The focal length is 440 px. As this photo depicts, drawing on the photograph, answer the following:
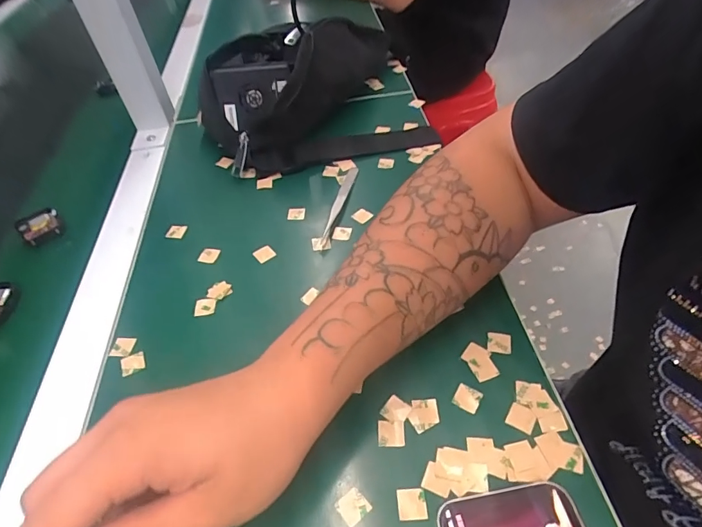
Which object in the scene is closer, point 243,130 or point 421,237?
point 421,237

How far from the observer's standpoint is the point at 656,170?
0.237 m

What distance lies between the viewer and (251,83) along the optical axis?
1.436ft

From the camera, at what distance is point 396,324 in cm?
25.6

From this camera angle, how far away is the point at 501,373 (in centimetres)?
28.5

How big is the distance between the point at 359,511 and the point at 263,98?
15.11 inches

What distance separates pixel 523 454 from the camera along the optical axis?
0.249 m

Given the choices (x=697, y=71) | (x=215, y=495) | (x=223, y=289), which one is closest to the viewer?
(x=215, y=495)

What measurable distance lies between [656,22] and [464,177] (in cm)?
12.7

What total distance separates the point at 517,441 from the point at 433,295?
3.80 inches

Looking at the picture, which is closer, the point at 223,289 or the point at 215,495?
the point at 215,495

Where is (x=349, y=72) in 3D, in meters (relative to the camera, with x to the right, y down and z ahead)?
(-0.002, -0.233, 0.533)

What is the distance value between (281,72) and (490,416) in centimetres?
36.9

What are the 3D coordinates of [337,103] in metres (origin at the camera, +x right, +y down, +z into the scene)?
(-0.016, -0.192, 0.521)

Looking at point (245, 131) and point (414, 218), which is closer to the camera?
point (414, 218)

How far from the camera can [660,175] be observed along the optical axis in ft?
0.776

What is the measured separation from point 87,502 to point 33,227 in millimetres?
358

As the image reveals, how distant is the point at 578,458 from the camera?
24.4cm

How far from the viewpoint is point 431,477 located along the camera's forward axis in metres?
0.244

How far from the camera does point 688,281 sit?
201 mm

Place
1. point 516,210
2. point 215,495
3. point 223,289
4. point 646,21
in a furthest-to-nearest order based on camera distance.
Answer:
1. point 223,289
2. point 516,210
3. point 646,21
4. point 215,495

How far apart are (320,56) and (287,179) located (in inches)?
5.49

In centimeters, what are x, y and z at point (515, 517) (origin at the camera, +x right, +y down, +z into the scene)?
(8.4, 13.0, 22.2)
